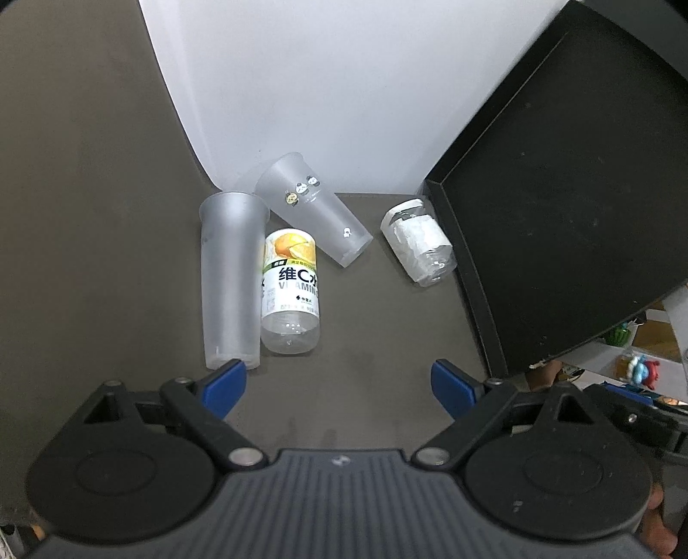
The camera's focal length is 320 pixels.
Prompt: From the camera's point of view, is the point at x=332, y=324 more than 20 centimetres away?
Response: yep

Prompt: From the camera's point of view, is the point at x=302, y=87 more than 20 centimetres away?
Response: yep

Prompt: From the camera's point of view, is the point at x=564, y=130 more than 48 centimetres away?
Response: nope

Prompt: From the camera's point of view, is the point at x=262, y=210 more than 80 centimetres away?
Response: nope

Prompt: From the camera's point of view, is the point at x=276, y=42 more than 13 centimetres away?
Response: yep

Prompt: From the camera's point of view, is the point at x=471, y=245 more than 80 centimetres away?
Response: nope

